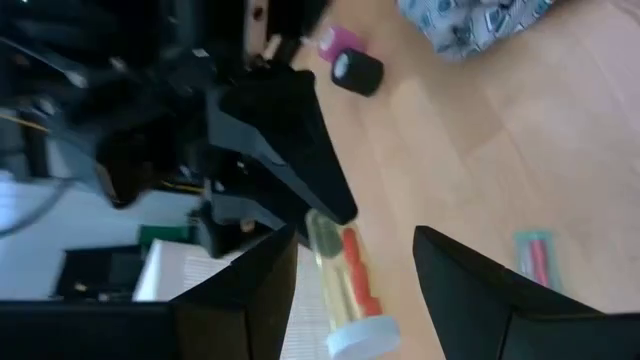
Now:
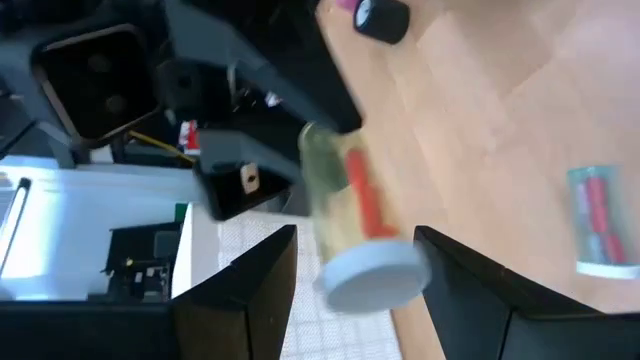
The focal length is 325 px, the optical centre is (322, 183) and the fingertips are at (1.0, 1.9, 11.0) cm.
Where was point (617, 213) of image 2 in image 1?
[554, 273]
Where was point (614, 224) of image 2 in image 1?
[553, 284]
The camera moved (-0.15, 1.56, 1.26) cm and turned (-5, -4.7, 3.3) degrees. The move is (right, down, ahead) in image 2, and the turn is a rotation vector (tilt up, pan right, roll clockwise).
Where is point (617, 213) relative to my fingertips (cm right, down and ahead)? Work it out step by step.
Same point in image 1: (554, 273)
Lens distortion: small
Corrected for the turn = (554, 273) rotated by (5, 4.7, -3.3) degrees = (596, 233)
Disparity in x = 596 - 617 = -21 px
Pixels from centre = 596 - 322 = 274 px
Depth = (focal length * move right - pixels from centre * move ahead) / disparity = (325 * (-0.15) - 274 * 1.26) / (-21) = (-48.75 - 345.24) / (-21) = -393.99 / (-21) = 18.8 cm
Right of the camera ~ 17.3 cm
Down from the camera ~ 1.8 cm
Offset = (right, down, depth) - fingertips = (17.3, 1.8, 18.8) - (1.0, 1.9, 11.0) = (16.3, -0.1, 7.8) cm
Between the fingers? no
